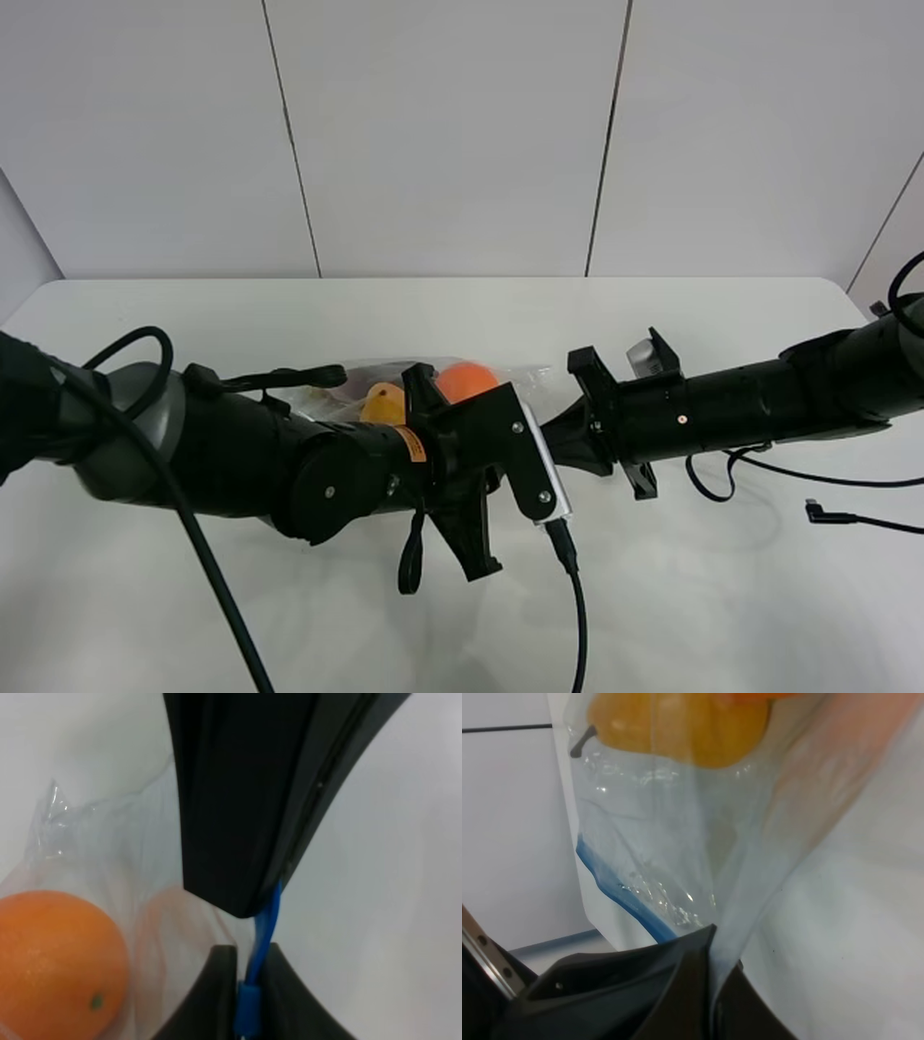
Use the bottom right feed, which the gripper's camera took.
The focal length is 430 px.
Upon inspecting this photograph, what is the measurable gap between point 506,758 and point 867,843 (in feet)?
2.228

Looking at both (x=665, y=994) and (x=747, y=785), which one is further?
(x=747, y=785)

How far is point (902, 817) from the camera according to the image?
15.9 centimetres

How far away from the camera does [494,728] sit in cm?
69.9

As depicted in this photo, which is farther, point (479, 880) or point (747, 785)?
point (479, 880)

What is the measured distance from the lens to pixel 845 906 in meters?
0.193

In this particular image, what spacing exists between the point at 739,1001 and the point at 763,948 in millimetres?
172

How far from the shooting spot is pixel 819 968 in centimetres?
21.6

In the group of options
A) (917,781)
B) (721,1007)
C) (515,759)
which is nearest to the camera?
(721,1007)

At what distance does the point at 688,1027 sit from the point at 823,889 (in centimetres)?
13.9

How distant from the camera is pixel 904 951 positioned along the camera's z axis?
169mm

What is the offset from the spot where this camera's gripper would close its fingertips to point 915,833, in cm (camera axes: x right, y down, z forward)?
(7.4, -4.3, 3.5)

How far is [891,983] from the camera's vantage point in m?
0.178

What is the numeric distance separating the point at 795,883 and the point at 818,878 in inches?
0.65

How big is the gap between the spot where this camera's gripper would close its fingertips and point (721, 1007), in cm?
3.3

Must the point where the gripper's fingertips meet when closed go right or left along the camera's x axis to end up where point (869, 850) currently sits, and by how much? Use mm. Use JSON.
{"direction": "right", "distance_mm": 66}

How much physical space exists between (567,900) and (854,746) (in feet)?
2.399

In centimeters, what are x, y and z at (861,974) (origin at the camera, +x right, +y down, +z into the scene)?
(7.4, 4.6, 19.2)

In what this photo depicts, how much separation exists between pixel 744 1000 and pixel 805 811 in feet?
0.450

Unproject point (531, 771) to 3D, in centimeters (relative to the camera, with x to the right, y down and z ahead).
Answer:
(-27.0, -16.5, 73.8)

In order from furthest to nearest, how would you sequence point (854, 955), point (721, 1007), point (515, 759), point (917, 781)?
point (515, 759) → point (854, 955) → point (917, 781) → point (721, 1007)

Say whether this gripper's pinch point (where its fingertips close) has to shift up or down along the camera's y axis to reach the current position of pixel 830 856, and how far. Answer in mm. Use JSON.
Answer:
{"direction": "up", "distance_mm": 36}

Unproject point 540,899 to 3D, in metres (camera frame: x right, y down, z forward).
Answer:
(-0.278, 0.055, 0.806)

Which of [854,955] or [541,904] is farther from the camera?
[541,904]

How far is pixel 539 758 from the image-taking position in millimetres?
740

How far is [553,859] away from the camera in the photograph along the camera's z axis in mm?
796

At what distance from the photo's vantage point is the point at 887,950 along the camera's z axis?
17.7 centimetres
